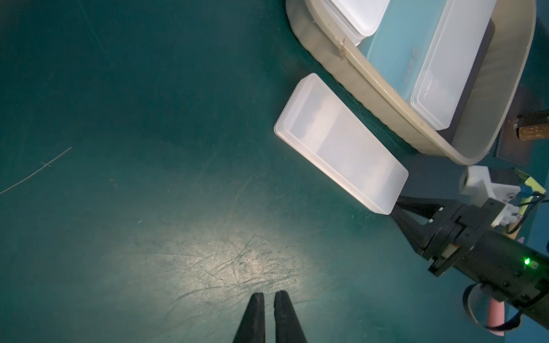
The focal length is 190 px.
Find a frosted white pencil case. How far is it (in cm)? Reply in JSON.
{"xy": [341, 143], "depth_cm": 22.9}
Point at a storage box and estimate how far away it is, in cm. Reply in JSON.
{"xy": [356, 80], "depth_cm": 20.6}
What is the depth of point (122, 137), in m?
0.166
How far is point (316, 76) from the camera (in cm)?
20.4
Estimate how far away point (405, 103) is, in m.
0.205
